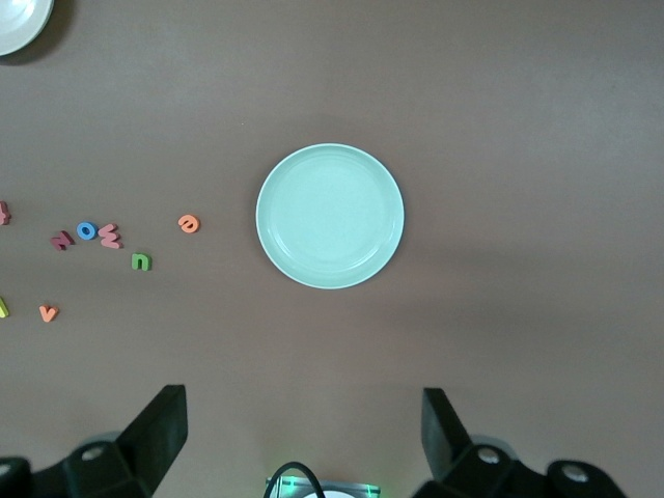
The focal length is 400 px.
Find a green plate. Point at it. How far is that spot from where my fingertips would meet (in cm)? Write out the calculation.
Where the fingertips would meet: at (308, 396), depth ≈ 16.4 cm
Green plate: at (330, 216), depth ≈ 56.0 cm
Forward = object depth - fingertip depth = 56.0 - 16.4 = 39.6 cm
Right of the fingertips ≈ 0.5 cm
Down from the fingertips ≈ -10.7 cm
Distance = √(forward² + right² + down²) = √(39.6² + 0.5² + (-10.7)²) = 41.0 cm
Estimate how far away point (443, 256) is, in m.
0.580
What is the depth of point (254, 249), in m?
0.578
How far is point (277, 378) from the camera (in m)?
0.632
